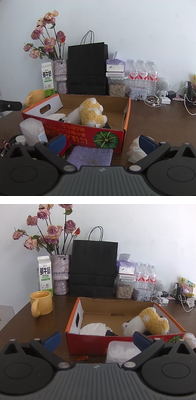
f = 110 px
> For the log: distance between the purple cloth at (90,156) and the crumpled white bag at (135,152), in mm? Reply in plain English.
Going straight from the purple cloth at (90,156) to the crumpled white bag at (135,152) covers 103 mm.
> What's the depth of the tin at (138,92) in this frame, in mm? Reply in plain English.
From where the picture was taken, the tin at (138,92) is about 597 mm away.
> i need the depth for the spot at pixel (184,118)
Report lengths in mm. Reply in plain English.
Measured from the camera, the spot at pixel (184,118) is 378 mm away.
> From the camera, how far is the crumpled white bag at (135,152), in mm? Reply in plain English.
The photo places the crumpled white bag at (135,152) at a depth of 188 mm.
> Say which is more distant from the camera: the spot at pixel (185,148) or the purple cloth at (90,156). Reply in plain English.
When the spot at pixel (185,148) and the purple cloth at (90,156) are compared by camera distance, the farther is the purple cloth at (90,156).
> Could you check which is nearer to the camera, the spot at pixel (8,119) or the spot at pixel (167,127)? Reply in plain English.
Of the spot at pixel (8,119) and the spot at pixel (167,127), nearest the camera position is the spot at pixel (167,127).
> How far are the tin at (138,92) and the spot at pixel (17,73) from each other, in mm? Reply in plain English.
Between the tin at (138,92) and the spot at pixel (17,73), the distance is 1215 mm.
